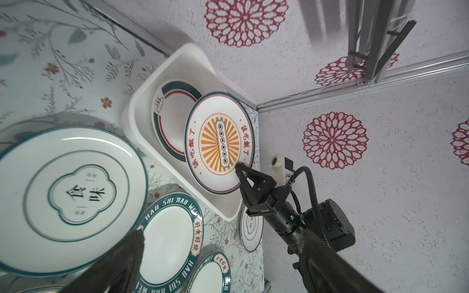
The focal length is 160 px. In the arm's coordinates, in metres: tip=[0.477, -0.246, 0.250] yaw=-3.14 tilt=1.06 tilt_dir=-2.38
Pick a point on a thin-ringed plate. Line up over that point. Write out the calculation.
Thin-ringed plate: pixel (176, 97)
Where the gripper would land: (92, 201)
Error right in the image: about 0.122 m
Error up in the image: about 0.193 m
Image right, in the arm's axes = (cos(yaw), sin(yaw)) = (cos(-3.14), sin(-3.14)) = (-1.000, -0.002)
Image up, in the arm's axes = (-sin(yaw), cos(yaw)) = (0.002, -1.000)
Move = error right * image right + error up * image up = 0.122 * (-1.000, -0.002) + 0.193 * (0.002, -1.000) = (-0.122, -0.193) m
New position = tip + move = (0.477, -0.246) + (-0.122, -0.193) = (0.355, -0.439) m
Distance to move = sqrt((-0.122)^2 + (-0.193)^2) = 0.228 m
Lined up to begin with (within 0.02 m)? 0.228 >= 0.02, so no
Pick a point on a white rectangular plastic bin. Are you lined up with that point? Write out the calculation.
White rectangular plastic bin: pixel (188, 65)
Where the gripper would land: (92, 201)
Error right in the image: about 0.131 m
Error up in the image: about 0.258 m
Image right, in the arm's axes = (cos(yaw), sin(yaw)) = (cos(-3.14), sin(-3.14)) = (-1.000, -0.002)
Image up, in the arm's axes = (-sin(yaw), cos(yaw)) = (0.002, -1.000)
Move = error right * image right + error up * image up = 0.131 * (-1.000, -0.002) + 0.258 * (0.002, -1.000) = (-0.130, -0.258) m
New position = tip + move = (0.477, -0.246) + (-0.130, -0.258) = (0.347, -0.504) m
Distance to move = sqrt((-0.130)^2 + (-0.258)^2) = 0.289 m
Lined up (within 0.02 m)? 0.289 >= 0.02, so no
